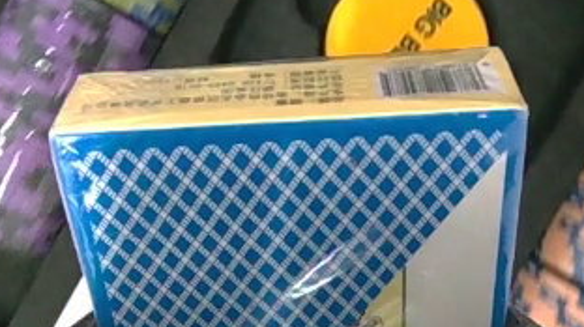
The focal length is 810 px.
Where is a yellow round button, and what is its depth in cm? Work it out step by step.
Position in the image: (403, 8)
Edges: (329, 13), (477, 3)
Span in the image = sqrt((477 - 329)^2 + (13 - 3)^2) = 148 px
Actual span: about 4.1 cm
Depth = focal length * actual span / span in the image = 810 * 4.1 / 148 = 22.4 cm
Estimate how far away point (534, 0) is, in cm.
22.7
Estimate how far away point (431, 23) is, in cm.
22.8
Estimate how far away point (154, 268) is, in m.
0.115
